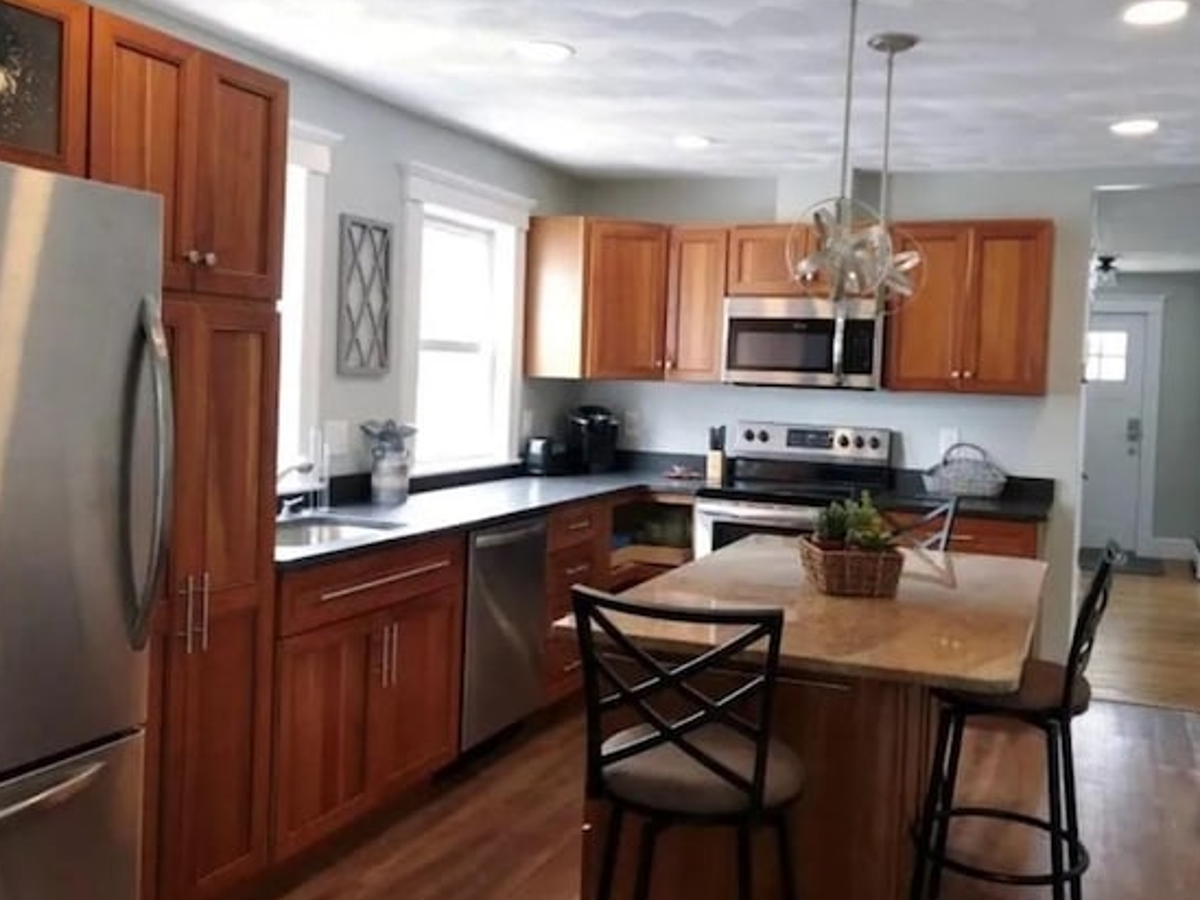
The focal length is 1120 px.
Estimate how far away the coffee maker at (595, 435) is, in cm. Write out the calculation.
Edge pixels: (594, 404), (594, 472)
Real size ≈ 31.7 cm
Apparent size = 472 - 404 = 68 px
Depth = focal length × real size / apparent size = 1120 × 31.7 / 68 = 522.1 cm
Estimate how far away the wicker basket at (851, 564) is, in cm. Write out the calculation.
Edge pixels: (801, 563), (902, 573)
Real size ≈ 23.3 cm
Apparent size = √((902 - 801)² + (573 - 563)²) = 101 px
Depth = focal length × real size / apparent size = 1120 × 23.3 / 101 = 258.4 cm
